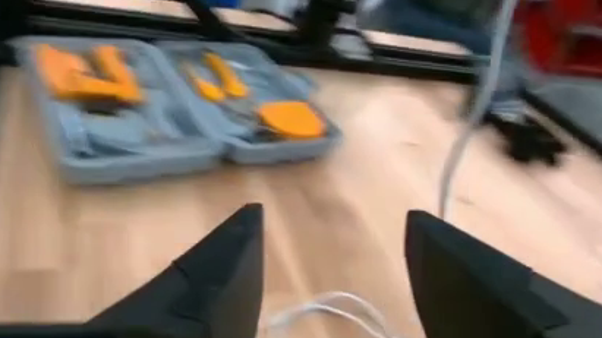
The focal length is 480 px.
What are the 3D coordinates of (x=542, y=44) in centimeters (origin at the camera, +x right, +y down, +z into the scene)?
(152.4, -78.6, 296.4)

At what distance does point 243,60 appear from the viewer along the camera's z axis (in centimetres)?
54.7

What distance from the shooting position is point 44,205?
309 mm

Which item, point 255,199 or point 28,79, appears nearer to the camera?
point 255,199

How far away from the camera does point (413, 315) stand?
0.328m

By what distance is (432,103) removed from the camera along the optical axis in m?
0.650

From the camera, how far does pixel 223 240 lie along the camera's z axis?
3.33 inches

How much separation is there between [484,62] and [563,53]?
2634 mm

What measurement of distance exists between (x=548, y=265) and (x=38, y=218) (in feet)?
1.332

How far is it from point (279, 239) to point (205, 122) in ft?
0.401

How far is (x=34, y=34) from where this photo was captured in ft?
1.527

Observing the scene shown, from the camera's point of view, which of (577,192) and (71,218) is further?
(577,192)

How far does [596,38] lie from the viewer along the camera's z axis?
9.832 feet

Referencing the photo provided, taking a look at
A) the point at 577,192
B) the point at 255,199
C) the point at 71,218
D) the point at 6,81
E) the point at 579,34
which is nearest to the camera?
the point at 71,218

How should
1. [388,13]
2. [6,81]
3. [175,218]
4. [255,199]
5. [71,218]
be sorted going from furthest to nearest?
[388,13] > [6,81] > [255,199] > [175,218] > [71,218]

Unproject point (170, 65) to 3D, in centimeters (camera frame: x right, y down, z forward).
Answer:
(-13.1, -10.4, 46.7)

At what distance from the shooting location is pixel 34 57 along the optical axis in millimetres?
404

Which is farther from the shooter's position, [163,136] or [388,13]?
[388,13]

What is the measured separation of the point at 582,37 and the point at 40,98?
3.332 m

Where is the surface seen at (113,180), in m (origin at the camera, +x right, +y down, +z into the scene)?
(-0.133, 0.008, 0.333)

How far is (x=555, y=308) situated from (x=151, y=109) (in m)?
0.383

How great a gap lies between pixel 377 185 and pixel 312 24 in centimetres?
26.0

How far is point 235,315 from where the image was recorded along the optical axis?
0.244ft
